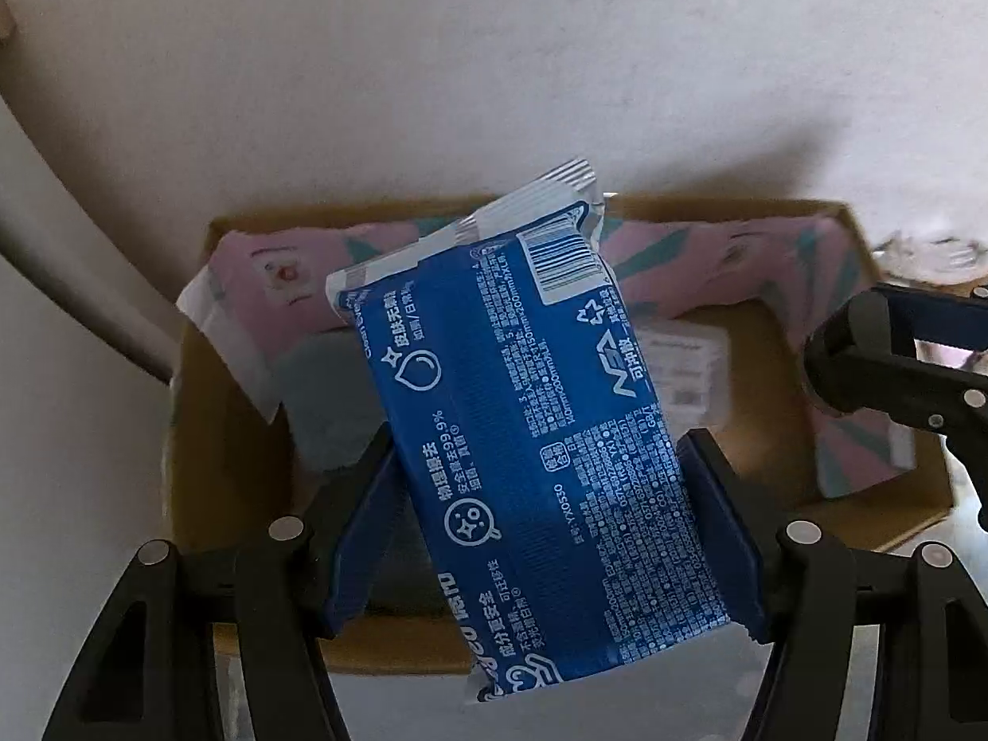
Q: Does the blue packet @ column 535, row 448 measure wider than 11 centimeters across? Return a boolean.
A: false
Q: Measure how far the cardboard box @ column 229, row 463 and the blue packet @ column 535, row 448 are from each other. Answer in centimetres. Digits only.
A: 16
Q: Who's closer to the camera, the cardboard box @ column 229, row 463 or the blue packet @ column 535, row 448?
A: blue packet
